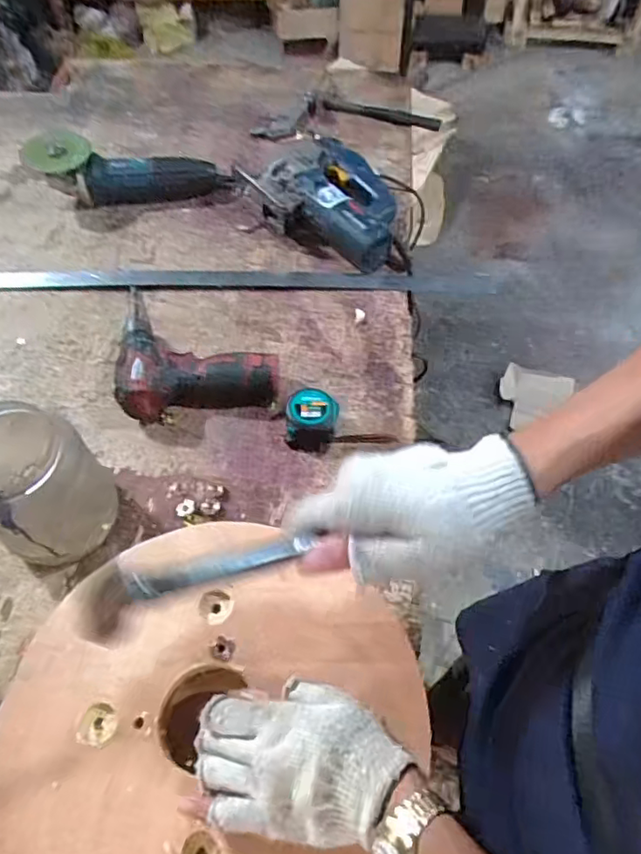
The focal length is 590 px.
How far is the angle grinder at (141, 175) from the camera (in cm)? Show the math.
Opposite edges: (22, 144), (229, 189)
Real span ~ 32.3 cm
Apparent span = sqrt((229 - 22)**2 + (189 - 144)**2) = 212 px
Distance from the camera = focal length * real span / apparent span = 590 * 32.3 / 212 = 89.9 cm
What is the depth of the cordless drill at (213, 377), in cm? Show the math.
Opposite edges: (115, 363), (278, 362)
Real span ~ 21.0 cm
Apparent span = sqrt((278 - 115)**2 + (363 - 362)**2) = 163 px
Distance from the camera = focal length * real span / apparent span = 590 * 21.0 / 163 = 76.0 cm
